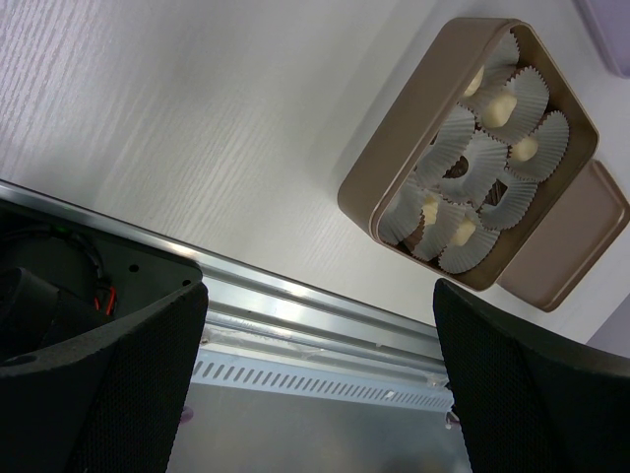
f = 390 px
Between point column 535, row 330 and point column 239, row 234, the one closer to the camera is point column 535, row 330.
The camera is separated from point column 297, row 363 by 40.4 centimeters.
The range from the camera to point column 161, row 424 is 11.0 centimeters.
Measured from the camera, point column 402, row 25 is 28.2 centimeters away.
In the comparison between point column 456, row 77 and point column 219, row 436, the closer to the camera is point column 456, row 77.
